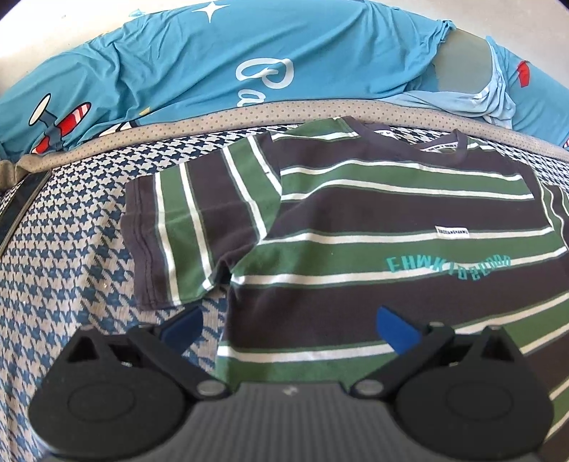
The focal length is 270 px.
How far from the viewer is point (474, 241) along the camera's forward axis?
202 millimetres

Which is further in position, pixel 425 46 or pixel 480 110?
pixel 480 110

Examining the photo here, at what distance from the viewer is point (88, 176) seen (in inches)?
10.84

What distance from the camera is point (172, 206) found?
23.5 cm

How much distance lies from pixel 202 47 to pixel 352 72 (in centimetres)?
20.3

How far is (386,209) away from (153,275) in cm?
19.7

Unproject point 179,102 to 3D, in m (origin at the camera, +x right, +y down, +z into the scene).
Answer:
(-0.143, -0.177, 0.316)

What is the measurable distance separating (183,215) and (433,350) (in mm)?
201

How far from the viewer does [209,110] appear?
320 mm

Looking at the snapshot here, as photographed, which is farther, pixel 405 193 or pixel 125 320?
pixel 405 193

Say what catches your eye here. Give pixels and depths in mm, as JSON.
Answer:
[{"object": "houndstooth bed cover", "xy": [69, 286], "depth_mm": 183}]

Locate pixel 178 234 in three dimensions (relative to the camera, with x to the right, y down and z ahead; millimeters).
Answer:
(-83, 2, 199)

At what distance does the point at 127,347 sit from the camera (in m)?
0.076

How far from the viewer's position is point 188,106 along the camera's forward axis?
0.319 m

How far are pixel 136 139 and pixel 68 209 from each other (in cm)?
13.1

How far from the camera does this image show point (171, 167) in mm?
269

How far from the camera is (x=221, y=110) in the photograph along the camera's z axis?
0.318m

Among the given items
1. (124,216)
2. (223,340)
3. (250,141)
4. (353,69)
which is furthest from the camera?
(353,69)
